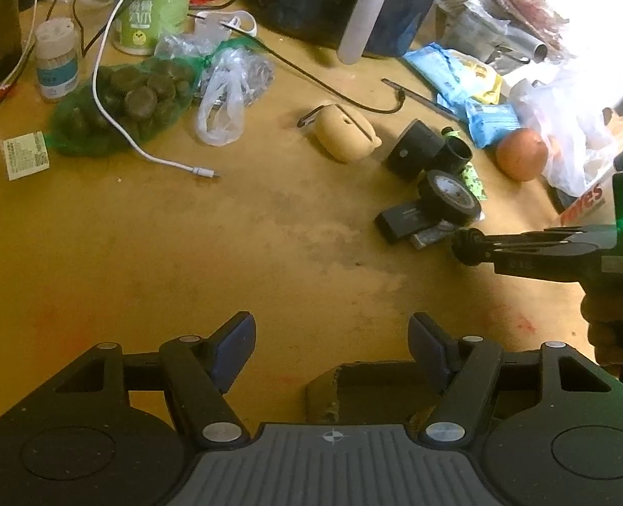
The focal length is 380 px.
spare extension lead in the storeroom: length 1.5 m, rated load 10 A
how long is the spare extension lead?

1.5 m

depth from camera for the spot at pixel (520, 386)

Depth: 8.5 cm.

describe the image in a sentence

A dark two-fingered gripper hovers over a cluttered tan tabletop with a green net bag of round items, cables, plastic bags, a beige rounded object and several black items, while another dark device reaches in from the right.

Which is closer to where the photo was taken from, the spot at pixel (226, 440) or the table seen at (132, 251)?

Going with the spot at pixel (226, 440).

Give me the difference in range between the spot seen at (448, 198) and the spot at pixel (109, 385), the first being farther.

29.1 cm more distance.

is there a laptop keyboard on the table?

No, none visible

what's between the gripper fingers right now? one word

Nothing

